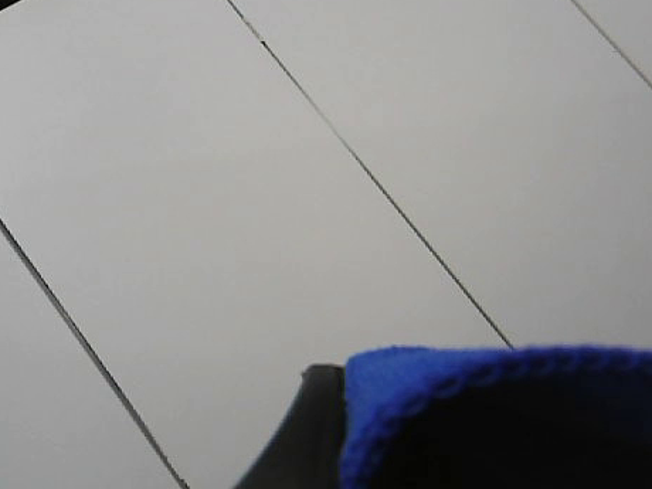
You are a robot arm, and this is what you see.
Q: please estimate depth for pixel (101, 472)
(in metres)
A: 0.503
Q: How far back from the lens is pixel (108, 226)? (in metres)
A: 0.555
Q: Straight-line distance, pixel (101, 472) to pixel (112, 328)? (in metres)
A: 0.102
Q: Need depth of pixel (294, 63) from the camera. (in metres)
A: 0.607
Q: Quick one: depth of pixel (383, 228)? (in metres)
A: 0.567
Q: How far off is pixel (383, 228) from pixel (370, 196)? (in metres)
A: 0.030
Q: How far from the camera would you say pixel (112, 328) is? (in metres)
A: 0.534
